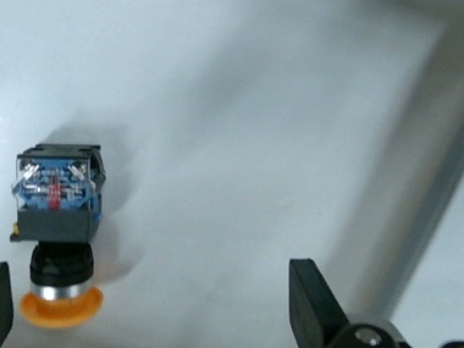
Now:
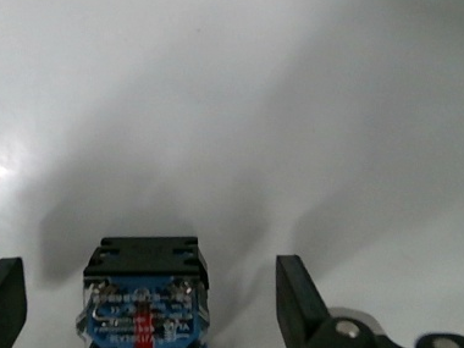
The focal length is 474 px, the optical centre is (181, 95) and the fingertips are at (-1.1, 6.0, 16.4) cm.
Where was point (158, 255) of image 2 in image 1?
[68, 150]
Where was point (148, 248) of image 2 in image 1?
[64, 147]
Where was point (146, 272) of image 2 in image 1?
[56, 156]
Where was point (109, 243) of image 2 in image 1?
[41, 146]
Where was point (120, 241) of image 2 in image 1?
[47, 143]
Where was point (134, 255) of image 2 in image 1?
[54, 150]
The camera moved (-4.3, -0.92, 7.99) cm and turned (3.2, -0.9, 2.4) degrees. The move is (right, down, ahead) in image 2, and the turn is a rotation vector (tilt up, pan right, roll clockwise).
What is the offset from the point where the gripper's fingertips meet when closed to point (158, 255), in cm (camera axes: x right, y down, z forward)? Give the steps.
In image 1: (68, 150)
Lens distortion: small
Without the rotation = (68, 150) rotated by (-3.2, 0.9, -2.4) degrees = (78, 181)
Shift in x = 78 − 158 = -80 px
Pixels from centre = 78 − 181 = -103 px
Depth = (focal length × move right − pixels from centre × move ahead) ÷ shift = (474 × (-4.3) − (-103) × 7.99) ÷ (-80) = (-2038.2 − (-822.97)) ÷ (-80) = -1215.23 ÷ (-80) = 15.2 cm
Right of the camera = (x − centre x) × depth ÷ focal length = (158 − 181) × 15.2 ÷ 474 = -0.7 cm
Down from the camera = (y − centre y) × depth ÷ focal length = (255 − 95) × 15.2 ÷ 474 = 5.1 cm
Offset = (right, down, depth) − fingertips = (-0.7, 5.1, 15.2) − (-1.1, 6.0, 16.4) = (0.4, -0.9, -1.2) cm
Between the fingers? yes
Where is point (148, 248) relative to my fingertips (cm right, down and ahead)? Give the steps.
In image 1: (64, 147)
Lens distortion: small
Without the rotation = (64, 147) rotated by (-3.2, 0.9, -2.4) degrees = (74, 178)
Shift in x = 74 − 148 = -74 px
Pixels from centre = 74 − 181 = -107 px
Depth = (focal length × move right − pixels from centre × move ahead) ÷ shift = (474 × (-4.3) − (-107) × 7.99) ÷ (-74) = (-2038.2 − (-854.93)) ÷ (-74) = -1183.27 ÷ (-74) = 16.0 cm
Right of the camera = (x − centre x) × depth ÷ focal length = (148 − 181) × 16.0 ÷ 474 = -1.1 cm
Down from the camera = (y − centre y) × depth ÷ focal length = (248 − 95) × 16.0 ÷ 474 = 5.2 cm
Offset = (right, down, depth) − fingertips = (-1.1, 5.2, 16.0) − (-1.1, 6.0, 16.4) = (0.0, -0.8, -0.4) cm
Between the fingers? yes
